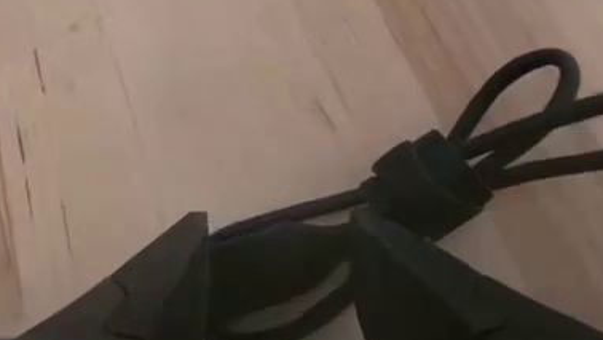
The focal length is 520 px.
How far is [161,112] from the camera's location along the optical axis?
4.69 inches

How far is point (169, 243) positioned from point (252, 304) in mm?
31

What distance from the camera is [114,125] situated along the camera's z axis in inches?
4.72

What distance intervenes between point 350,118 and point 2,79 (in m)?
0.090

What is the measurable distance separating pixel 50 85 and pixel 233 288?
0.228 ft

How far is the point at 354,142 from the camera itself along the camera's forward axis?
11.4cm

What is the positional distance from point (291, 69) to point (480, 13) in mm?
43

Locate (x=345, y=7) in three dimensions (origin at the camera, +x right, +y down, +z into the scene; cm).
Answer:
(1.0, -3.8, 12.0)

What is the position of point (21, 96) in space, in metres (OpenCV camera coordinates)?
(-0.072, -0.019, 0.124)

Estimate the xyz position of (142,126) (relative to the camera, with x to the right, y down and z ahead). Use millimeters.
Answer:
(-38, -10, 119)

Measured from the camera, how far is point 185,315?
7.3 centimetres

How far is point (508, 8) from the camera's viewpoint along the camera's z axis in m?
0.116

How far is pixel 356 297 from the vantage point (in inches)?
4.10

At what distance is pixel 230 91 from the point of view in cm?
11.8

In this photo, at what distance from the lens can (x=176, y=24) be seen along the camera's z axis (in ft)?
0.405

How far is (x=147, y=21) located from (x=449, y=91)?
73mm

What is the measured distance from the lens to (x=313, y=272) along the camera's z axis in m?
0.109

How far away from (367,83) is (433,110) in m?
0.015
